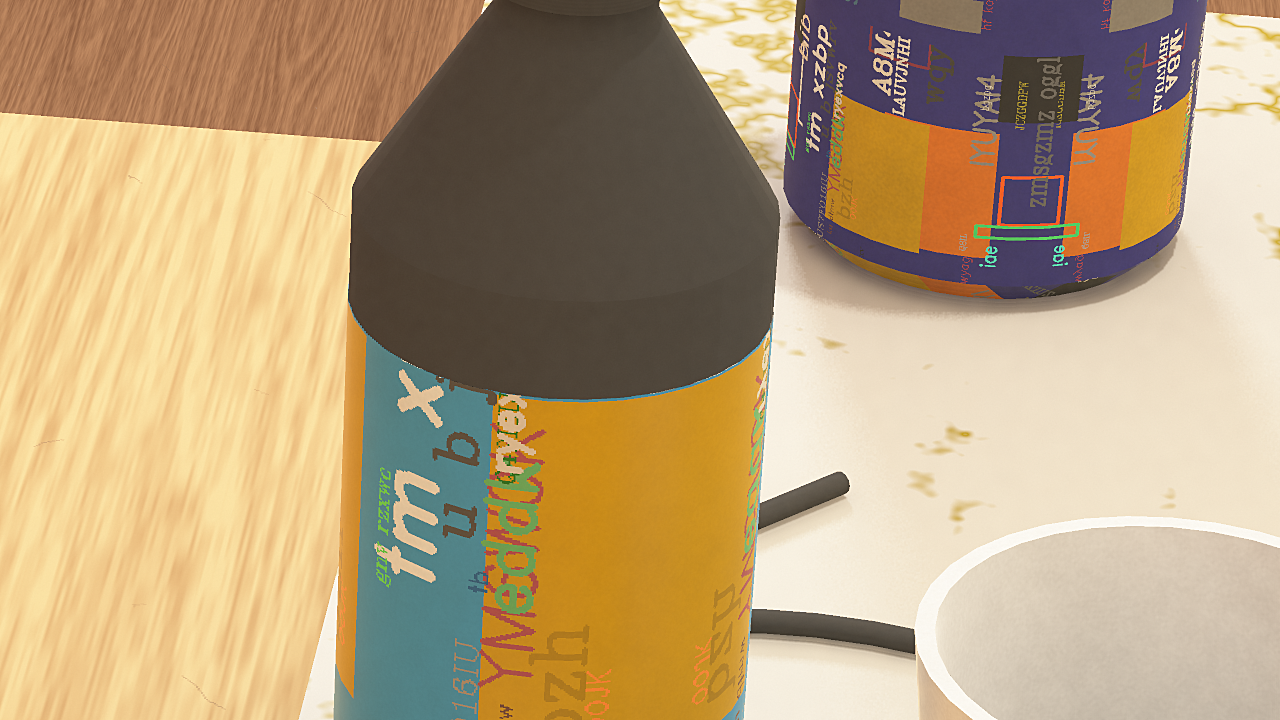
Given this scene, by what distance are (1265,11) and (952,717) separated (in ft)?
7.84

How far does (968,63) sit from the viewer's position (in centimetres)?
111.6

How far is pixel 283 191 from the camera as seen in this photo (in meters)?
1.17

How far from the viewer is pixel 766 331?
0.90m

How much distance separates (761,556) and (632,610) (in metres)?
0.15

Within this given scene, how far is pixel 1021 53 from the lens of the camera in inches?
43.83

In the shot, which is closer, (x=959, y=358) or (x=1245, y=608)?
(x=1245, y=608)

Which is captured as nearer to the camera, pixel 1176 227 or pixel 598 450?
pixel 598 450

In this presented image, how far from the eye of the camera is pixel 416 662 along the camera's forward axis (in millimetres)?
912

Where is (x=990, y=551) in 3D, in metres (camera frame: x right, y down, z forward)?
(0.053, 0.029, 0.857)

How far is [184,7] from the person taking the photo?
122.13 inches

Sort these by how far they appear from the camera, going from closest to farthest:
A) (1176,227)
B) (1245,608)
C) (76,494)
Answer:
1. (1245,608)
2. (76,494)
3. (1176,227)

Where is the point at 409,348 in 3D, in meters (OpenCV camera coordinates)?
(-0.036, -0.002, 0.888)

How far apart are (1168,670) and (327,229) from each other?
329 millimetres

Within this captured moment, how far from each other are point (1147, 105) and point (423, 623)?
278 millimetres

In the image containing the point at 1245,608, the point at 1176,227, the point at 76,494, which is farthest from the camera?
the point at 1176,227

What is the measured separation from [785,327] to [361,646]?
22.7cm

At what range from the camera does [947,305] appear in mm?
1142

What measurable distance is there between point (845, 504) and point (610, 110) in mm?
207

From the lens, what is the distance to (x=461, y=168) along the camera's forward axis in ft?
2.88

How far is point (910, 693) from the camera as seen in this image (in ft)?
3.31

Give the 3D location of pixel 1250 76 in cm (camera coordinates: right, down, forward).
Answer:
(13.5, -6.3, 124.8)
